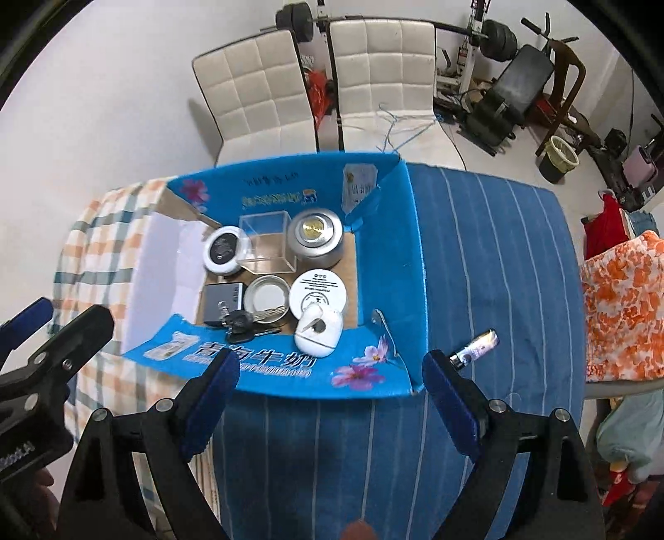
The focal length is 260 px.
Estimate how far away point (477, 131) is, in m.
1.202
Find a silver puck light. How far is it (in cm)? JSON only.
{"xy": [316, 237], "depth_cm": 29.8}
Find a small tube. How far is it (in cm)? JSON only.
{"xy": [475, 347], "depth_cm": 28.4}
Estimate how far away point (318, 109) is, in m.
1.307
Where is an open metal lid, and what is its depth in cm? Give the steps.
Location: (266, 297)
Opposite edges: (263, 322), (268, 274)
Size in the image = √((268 - 263)² + (322 - 274)²) = 48 px
Real size ≈ 6.3 cm
Distance = focal length × real size / size in the image = 260 × 6.3 / 48 = 34.1 cm
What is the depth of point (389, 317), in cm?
25.5
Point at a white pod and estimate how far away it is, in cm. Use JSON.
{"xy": [320, 330], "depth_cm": 25.6}
